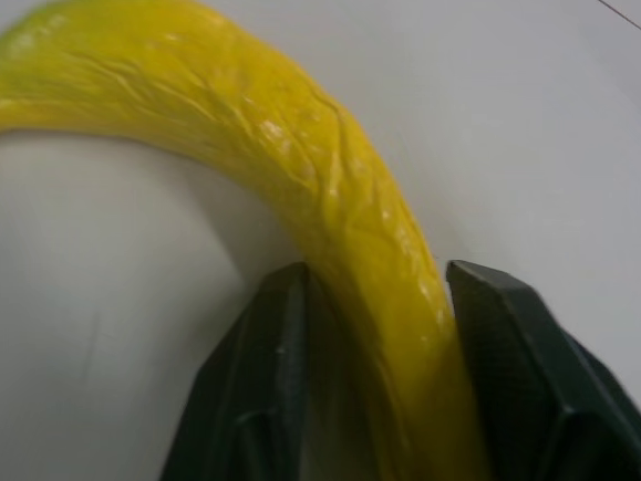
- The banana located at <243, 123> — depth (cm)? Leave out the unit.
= 7
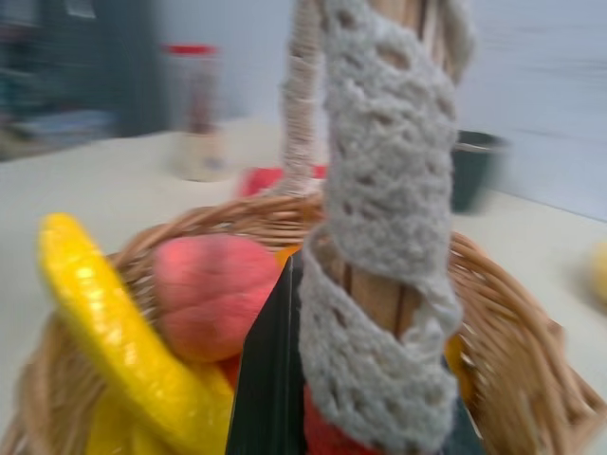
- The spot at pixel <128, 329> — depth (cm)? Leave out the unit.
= 15
